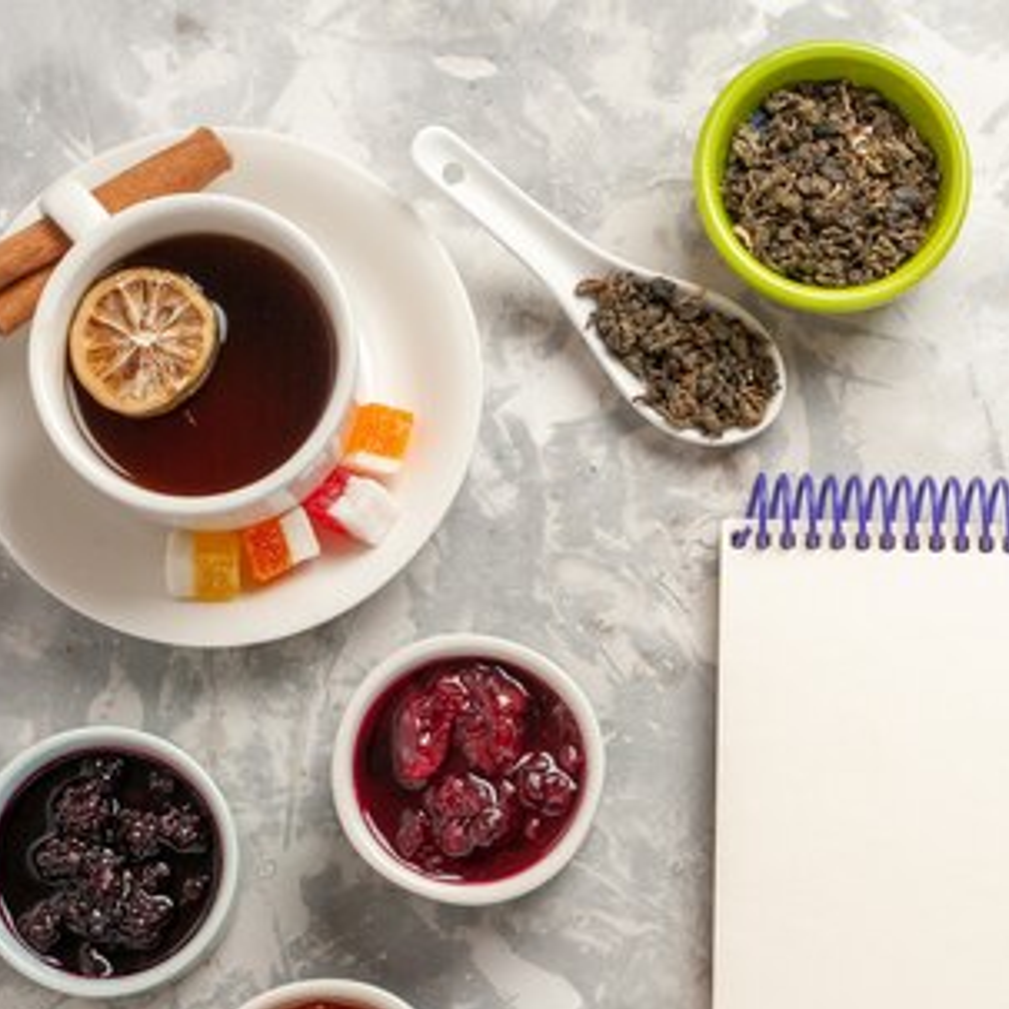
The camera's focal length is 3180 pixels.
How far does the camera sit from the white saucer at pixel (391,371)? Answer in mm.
853mm
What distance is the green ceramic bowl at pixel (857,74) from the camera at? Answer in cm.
87.9cm
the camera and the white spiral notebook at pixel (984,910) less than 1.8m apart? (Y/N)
Y
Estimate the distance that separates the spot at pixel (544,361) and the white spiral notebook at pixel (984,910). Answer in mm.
197mm
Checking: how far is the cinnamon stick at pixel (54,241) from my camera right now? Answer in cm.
82.4cm
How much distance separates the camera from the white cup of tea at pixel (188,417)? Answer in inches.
32.4in
